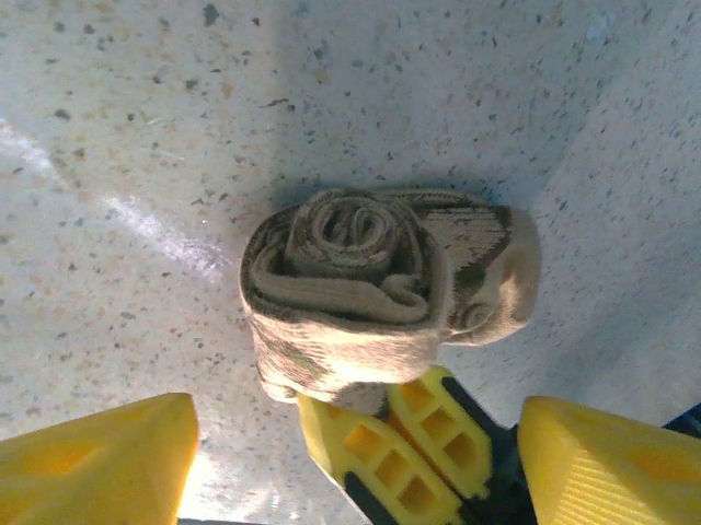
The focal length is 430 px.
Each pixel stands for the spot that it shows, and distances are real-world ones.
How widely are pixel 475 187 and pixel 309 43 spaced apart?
0.270ft

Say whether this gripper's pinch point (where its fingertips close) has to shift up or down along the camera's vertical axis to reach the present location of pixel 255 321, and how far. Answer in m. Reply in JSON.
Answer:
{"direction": "up", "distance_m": 0.019}

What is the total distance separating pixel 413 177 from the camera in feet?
0.471

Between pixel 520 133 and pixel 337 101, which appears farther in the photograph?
pixel 520 133

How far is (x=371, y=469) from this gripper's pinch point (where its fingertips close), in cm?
5.6

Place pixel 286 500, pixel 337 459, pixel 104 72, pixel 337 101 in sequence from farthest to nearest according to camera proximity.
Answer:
pixel 286 500
pixel 337 459
pixel 337 101
pixel 104 72

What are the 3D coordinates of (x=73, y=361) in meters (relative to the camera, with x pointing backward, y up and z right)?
(-0.139, -0.033, -0.091)

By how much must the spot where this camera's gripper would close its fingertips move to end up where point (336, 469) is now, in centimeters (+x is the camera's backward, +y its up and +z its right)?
(-4.4, -3.3, -0.6)

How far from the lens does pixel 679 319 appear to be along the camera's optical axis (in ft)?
1.099

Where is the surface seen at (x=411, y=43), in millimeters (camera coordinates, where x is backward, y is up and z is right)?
(-114, 59, 16)

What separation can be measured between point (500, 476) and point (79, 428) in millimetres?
127

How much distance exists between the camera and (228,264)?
13.8 cm

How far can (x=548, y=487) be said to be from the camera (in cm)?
8.0

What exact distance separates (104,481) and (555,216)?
186mm

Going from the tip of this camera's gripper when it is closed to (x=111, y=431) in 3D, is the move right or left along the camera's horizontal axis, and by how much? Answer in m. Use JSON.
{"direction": "left", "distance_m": 0.042}

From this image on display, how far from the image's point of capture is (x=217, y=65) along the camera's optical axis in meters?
0.100

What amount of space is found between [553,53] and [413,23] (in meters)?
0.052

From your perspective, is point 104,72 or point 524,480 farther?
point 524,480

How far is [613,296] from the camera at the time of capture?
26.2 centimetres

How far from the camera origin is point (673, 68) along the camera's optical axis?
15.6 centimetres

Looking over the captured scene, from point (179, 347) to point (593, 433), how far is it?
0.430 ft

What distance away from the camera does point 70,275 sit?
12.0 cm

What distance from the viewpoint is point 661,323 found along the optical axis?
1.065 ft

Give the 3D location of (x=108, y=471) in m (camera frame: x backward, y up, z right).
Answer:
(-0.062, -0.031, -0.036)

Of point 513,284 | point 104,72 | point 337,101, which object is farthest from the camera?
point 513,284

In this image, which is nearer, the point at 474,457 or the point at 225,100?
the point at 225,100
